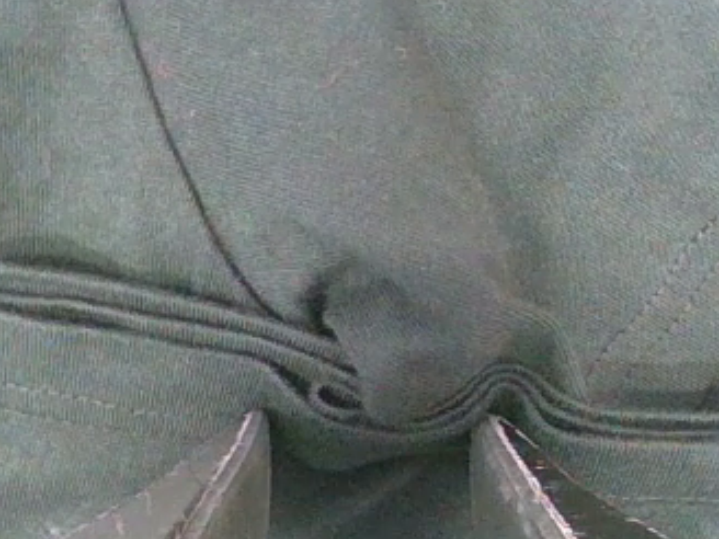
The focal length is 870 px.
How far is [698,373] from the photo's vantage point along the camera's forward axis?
14.2cm

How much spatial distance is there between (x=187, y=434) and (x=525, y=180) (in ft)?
0.23

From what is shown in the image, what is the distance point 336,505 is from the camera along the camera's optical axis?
153 mm

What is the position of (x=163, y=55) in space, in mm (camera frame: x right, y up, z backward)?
(-30, 33, -135)

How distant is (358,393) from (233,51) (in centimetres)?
5.8

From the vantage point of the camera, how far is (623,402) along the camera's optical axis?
0.479 ft

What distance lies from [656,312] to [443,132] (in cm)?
4.5

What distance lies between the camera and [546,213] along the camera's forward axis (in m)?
0.14

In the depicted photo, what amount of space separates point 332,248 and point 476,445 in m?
0.04

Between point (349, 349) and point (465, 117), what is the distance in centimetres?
4.1

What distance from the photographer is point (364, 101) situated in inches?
5.21

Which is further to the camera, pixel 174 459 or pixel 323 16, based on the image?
pixel 174 459

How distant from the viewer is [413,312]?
5.49 inches

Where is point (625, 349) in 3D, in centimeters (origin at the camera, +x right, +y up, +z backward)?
(4.4, -1.3, -14.1)

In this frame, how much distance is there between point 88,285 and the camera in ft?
0.48

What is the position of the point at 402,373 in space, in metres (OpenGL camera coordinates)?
(0.007, -0.017, -0.141)

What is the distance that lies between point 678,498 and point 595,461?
0.02m

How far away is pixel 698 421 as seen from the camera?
144mm

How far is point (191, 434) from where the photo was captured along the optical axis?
0.15 metres
